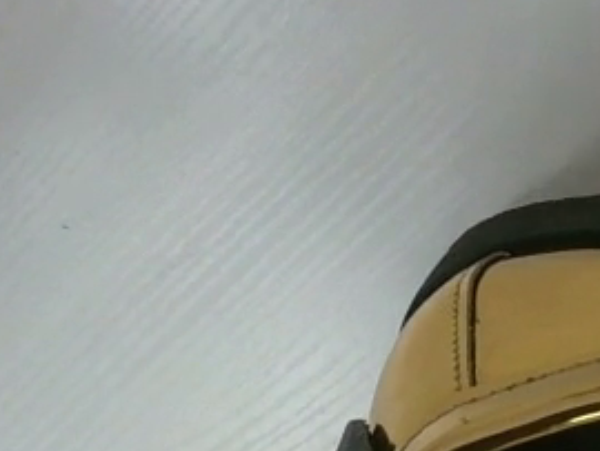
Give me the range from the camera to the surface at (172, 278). 252 millimetres.
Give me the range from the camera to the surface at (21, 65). 244 millimetres.
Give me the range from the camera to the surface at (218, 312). 253 millimetres.
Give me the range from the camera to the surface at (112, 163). 247 millimetres.
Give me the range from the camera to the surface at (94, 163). 248 millimetres.
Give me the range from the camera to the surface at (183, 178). 246 millimetres.
